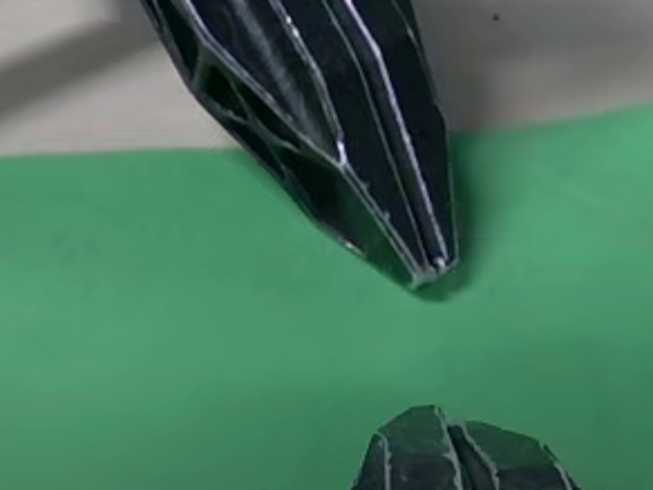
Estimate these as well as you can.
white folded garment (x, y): Can't see any white folded garment.
